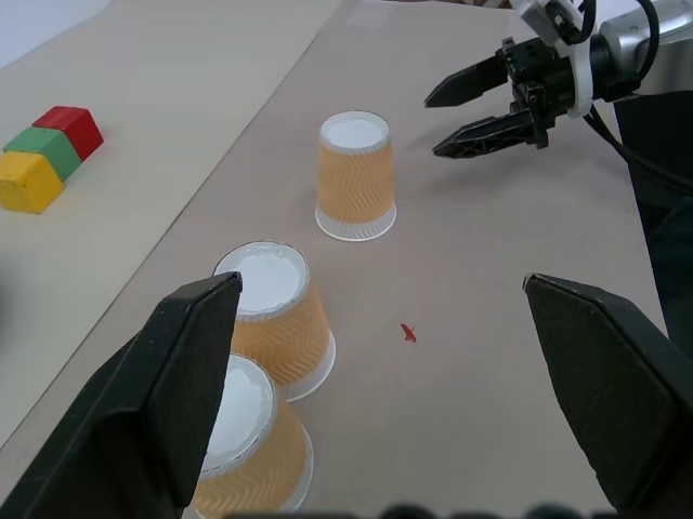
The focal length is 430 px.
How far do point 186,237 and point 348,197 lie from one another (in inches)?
5.89

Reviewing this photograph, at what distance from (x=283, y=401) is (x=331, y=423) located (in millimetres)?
73

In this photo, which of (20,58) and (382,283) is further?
(20,58)

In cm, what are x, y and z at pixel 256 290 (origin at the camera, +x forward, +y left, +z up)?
(22.7, 4.7, -1.5)

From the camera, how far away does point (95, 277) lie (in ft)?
1.139

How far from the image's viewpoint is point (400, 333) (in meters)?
0.302

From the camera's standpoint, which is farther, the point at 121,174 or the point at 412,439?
the point at 121,174

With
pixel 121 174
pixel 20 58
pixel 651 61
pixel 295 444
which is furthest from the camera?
pixel 20 58

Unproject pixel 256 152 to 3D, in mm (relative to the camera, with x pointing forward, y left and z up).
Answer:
(450, 94, 115)

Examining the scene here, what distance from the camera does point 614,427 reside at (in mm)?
71

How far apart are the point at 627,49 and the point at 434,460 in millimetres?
324

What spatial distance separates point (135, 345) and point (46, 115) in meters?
0.493

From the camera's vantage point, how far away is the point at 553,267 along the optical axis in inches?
13.16

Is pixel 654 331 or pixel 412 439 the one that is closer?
pixel 654 331

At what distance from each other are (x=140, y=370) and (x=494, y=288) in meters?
0.297

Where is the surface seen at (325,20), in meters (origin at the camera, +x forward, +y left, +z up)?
(0.686, 0.032, 0.392)

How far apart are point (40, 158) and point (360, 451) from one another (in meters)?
0.384

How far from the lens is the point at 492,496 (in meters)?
0.231

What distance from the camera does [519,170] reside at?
16.22 inches

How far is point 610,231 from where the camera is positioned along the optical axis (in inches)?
14.05

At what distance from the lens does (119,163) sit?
17.60 inches

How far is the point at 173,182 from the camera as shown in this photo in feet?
1.390

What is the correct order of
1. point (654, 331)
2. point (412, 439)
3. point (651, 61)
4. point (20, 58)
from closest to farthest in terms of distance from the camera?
1. point (654, 331)
2. point (412, 439)
3. point (651, 61)
4. point (20, 58)
